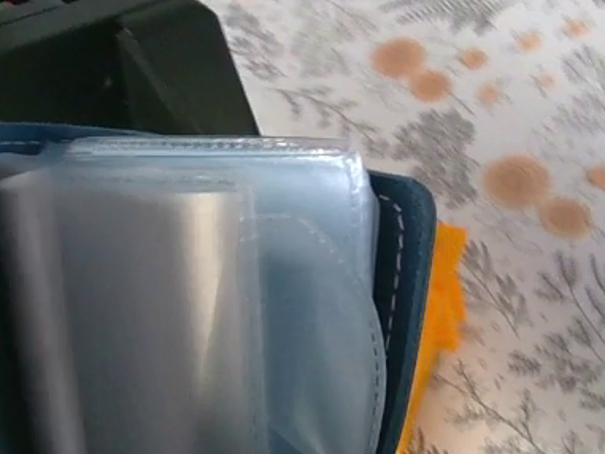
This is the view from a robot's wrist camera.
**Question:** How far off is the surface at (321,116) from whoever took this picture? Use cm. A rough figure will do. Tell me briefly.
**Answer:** 51 centimeters.

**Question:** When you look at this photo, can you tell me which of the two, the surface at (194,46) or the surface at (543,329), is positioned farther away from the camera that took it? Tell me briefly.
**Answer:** Looks like the surface at (543,329).

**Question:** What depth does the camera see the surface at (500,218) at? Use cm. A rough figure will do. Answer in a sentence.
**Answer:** It's 42 centimeters away.

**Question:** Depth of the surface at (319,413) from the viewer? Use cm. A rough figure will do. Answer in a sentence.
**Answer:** It's roughly 9 centimeters from the lens.

